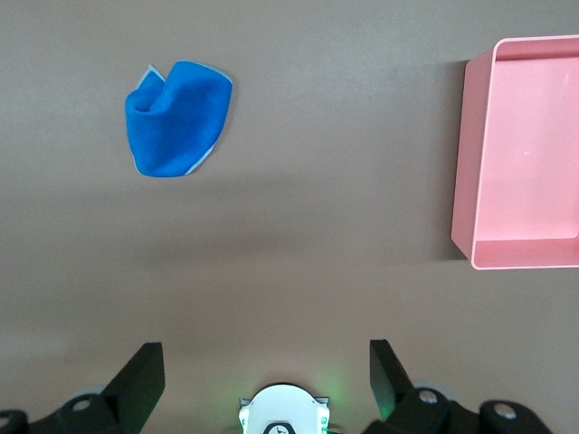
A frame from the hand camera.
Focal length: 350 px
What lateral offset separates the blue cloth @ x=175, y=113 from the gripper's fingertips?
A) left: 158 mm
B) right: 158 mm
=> A)
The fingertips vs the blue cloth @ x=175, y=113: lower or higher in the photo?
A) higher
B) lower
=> B)
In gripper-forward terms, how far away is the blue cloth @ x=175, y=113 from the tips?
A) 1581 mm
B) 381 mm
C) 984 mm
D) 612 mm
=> B)
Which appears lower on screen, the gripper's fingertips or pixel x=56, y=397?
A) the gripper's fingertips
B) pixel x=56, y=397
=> B)
